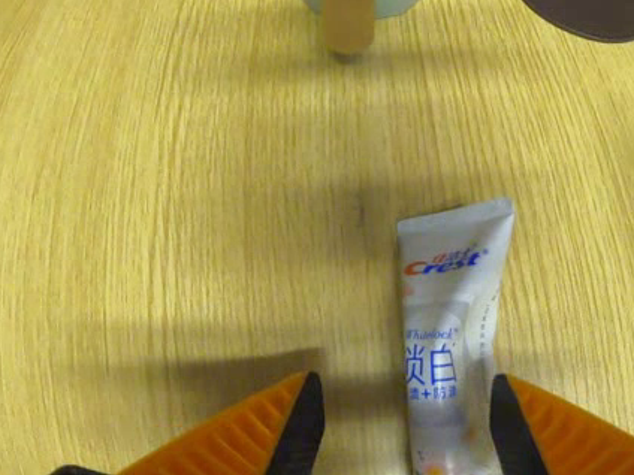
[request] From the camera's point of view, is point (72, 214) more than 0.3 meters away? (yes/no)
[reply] No.
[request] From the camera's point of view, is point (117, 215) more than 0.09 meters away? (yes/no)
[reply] Yes.
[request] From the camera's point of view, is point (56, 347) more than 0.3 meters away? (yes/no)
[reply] No.
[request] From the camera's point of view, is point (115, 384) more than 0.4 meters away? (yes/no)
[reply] No.
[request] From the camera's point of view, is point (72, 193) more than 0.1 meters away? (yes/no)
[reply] Yes.
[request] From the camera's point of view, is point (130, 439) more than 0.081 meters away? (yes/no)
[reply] Yes.
